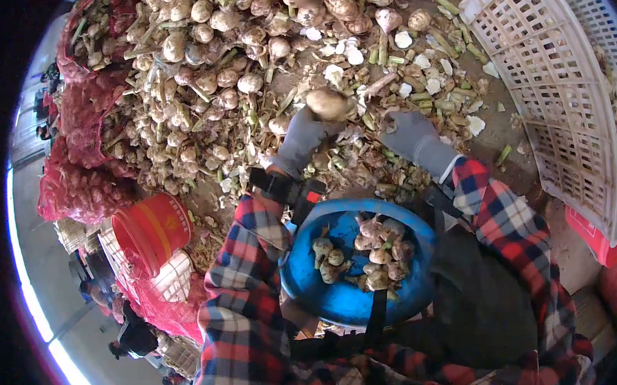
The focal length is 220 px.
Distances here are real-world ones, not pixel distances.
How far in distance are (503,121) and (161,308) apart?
124.8cm

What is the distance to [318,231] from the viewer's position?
0.526m

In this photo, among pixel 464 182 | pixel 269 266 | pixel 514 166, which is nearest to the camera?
pixel 464 182

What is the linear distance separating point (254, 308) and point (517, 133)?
0.601m

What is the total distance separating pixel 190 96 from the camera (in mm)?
420

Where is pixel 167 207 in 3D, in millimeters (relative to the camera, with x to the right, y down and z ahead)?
(-485, 55, 626)

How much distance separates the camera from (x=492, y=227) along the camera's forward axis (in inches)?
7.83

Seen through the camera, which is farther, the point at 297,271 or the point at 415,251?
the point at 297,271

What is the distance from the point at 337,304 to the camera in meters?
0.521

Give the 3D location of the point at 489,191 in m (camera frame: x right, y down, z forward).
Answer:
(0.214, 0.000, 0.192)

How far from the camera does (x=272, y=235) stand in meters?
0.261

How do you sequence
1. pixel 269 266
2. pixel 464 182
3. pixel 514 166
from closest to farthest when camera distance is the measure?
pixel 464 182
pixel 269 266
pixel 514 166

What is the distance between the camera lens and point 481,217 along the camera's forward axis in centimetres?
20.4

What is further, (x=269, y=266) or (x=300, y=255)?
(x=300, y=255)

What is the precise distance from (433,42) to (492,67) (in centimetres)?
14.5

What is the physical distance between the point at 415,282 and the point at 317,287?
0.829 ft

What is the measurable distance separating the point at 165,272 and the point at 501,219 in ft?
3.242

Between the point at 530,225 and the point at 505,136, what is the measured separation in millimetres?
281

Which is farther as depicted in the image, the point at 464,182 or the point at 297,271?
the point at 297,271

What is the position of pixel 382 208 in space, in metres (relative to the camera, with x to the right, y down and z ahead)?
(0.122, 0.027, 0.340)

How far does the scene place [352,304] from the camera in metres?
0.528

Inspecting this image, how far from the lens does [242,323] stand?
0.195 m

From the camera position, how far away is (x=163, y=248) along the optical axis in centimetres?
55.7
